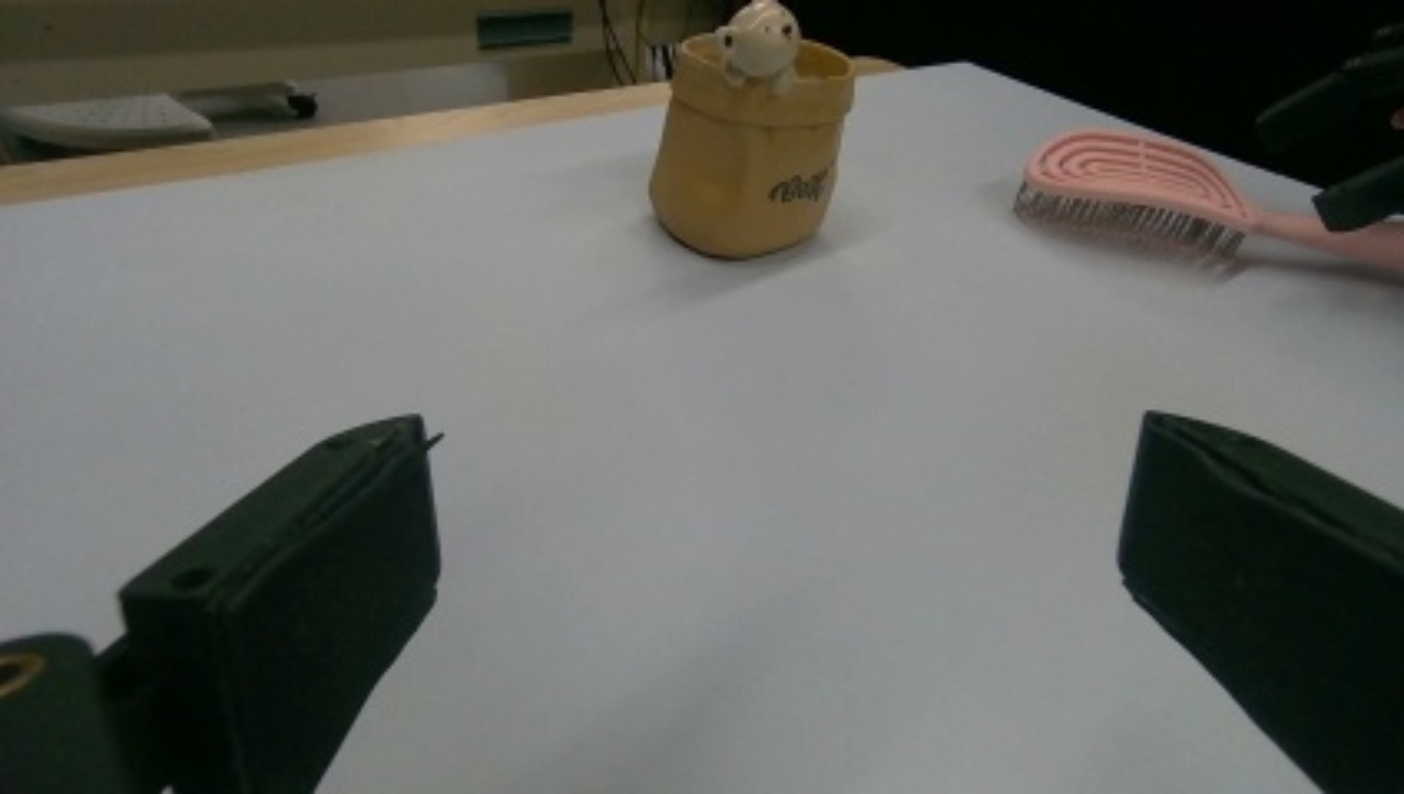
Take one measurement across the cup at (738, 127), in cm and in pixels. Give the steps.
True size ≈ 7.5 cm
Edge pixels: (667, 113), (839, 149)
Apparent size = √((839 − 667)² + (149 − 113)²) = 176 px
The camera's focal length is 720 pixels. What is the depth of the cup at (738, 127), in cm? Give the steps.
Depth = focal length × true size / apparent size = 720 × 7.5 / 176 = 30.7 cm
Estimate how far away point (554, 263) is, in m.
0.303
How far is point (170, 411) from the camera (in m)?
0.212
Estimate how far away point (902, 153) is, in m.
0.453
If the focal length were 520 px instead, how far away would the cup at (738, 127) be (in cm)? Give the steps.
Depth = focal length × true size / apparent size = 520 × 7.5 / 176 = 22.2 cm
